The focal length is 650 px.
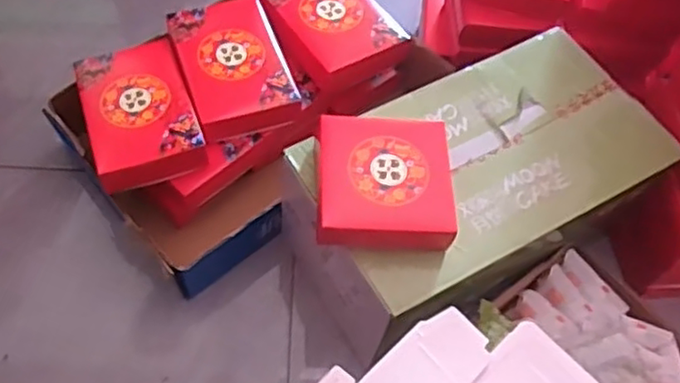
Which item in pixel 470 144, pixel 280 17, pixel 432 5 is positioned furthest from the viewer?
pixel 432 5

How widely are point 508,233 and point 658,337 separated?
0.784ft

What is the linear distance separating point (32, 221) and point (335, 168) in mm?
467

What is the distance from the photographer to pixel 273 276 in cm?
85.6

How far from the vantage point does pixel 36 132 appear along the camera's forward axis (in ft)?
3.510

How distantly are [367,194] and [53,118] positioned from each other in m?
0.483

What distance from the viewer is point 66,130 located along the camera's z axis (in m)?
0.865

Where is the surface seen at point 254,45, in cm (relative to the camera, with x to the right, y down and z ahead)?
(-11.5, -19.5, 86.4)

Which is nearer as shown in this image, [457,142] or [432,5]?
[457,142]

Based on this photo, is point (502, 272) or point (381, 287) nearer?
point (381, 287)

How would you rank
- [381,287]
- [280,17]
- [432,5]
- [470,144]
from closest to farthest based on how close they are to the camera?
1. [381,287]
2. [470,144]
3. [280,17]
4. [432,5]

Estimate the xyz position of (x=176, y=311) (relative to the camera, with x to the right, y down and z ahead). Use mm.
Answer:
(-209, 153, 816)

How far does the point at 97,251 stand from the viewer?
0.839 meters

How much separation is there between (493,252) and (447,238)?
0.054 meters

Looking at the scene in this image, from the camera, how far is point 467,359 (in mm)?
379

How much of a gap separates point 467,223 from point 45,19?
2.697 feet

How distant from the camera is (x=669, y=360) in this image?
2.494 ft

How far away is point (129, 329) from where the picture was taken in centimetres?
79.5

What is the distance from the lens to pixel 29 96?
3.555 feet

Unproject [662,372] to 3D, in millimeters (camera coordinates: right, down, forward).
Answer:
(355, 201, 758)

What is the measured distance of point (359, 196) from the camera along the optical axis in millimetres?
631

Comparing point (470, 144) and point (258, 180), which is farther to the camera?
point (258, 180)

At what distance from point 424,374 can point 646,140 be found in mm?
523
